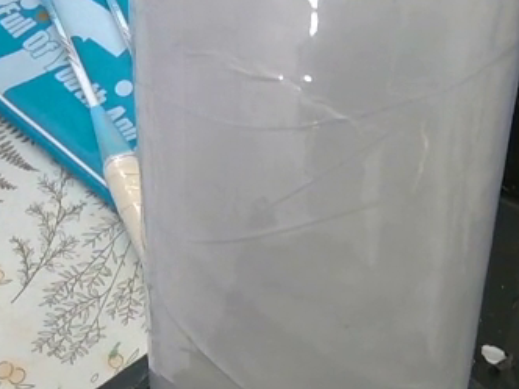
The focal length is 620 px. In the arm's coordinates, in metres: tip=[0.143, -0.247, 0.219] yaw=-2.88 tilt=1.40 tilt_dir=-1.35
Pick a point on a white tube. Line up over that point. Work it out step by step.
White tube: pixel (329, 49)
Where the gripper would land: (299, 359)
Error right in the picture ≈ -0.015 m (as if seen from straight overhead; perspective puts the point's pixel right of the landing spot)
Error up in the picture ≈ 0.000 m
Picture right, in the arm's axes = (cos(yaw), sin(yaw)) = (cos(-2.88), sin(-2.88)) = (-0.966, -0.259)
Picture up, in the arm's axes = (-sin(yaw), cos(yaw)) = (0.259, -0.966)
Move = error right · picture right + error up · picture up = -0.015 · (-0.966, -0.259) + 0.000 · (0.259, -0.966) = (0.014, 0.004) m
New position = tip + move = (0.143, -0.247) + (0.014, 0.004) = (0.157, -0.243) m
Distance to move = √(0.014² + 0.004²) = 0.015 m
Lined up to begin with (within 0.02 m)? 0.015 < 0.02, so yes
